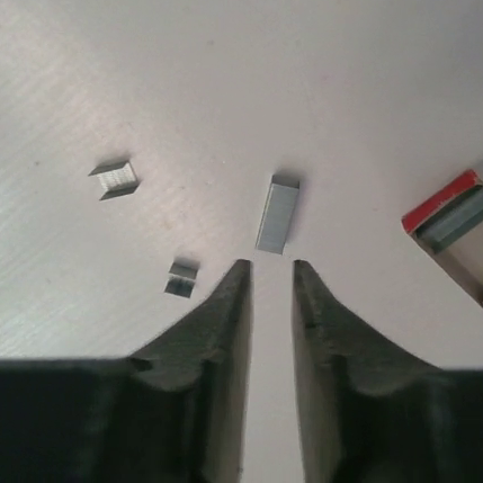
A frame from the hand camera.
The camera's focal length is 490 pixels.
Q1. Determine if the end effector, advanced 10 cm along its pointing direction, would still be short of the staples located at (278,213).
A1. no

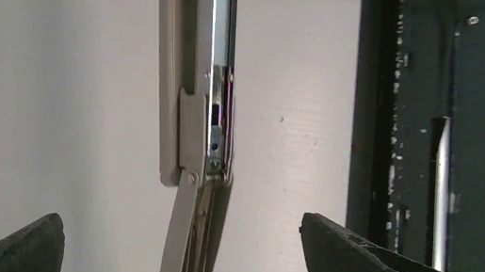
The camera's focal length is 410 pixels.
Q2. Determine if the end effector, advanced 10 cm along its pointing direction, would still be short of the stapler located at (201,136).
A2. no

